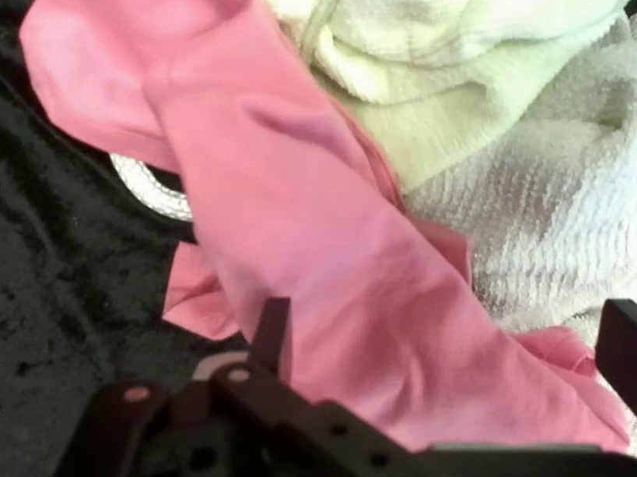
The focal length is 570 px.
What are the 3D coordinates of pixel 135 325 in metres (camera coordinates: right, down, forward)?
(-0.096, 0.046, 0.304)

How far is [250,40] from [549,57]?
0.409 ft

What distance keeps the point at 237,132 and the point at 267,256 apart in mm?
49

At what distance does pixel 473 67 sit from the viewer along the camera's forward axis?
0.24 metres

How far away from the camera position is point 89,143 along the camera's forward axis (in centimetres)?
26.0

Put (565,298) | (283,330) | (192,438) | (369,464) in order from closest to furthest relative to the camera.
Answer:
(369,464) < (192,438) < (283,330) < (565,298)

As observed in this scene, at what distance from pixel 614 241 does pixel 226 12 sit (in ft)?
0.67

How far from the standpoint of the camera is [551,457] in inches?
3.64

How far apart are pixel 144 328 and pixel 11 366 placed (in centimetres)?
6.9

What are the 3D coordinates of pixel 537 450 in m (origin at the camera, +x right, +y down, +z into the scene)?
(0.037, 0.036, 0.095)

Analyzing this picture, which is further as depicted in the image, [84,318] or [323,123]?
[84,318]

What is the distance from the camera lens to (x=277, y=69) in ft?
0.73

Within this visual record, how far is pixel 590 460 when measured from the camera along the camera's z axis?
0.09m

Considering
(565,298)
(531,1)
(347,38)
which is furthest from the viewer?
(565,298)

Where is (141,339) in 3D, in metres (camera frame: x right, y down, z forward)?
(-0.093, 0.053, 0.306)

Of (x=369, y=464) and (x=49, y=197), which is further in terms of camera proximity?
(x=49, y=197)

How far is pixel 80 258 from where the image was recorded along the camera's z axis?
0.29 metres

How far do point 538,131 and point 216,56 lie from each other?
0.15 metres

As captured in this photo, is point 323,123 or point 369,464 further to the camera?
point 323,123

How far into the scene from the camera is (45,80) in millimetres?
246

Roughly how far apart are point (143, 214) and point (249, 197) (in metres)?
0.10

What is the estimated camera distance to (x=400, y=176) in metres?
0.26

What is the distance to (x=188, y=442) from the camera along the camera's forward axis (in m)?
0.11
